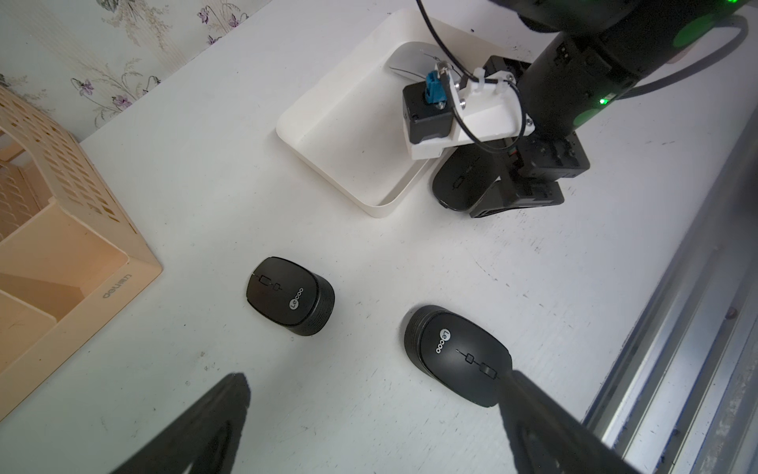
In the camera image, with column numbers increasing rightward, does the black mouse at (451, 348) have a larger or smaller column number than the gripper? Larger.
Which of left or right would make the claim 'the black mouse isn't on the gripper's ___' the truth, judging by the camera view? Left.
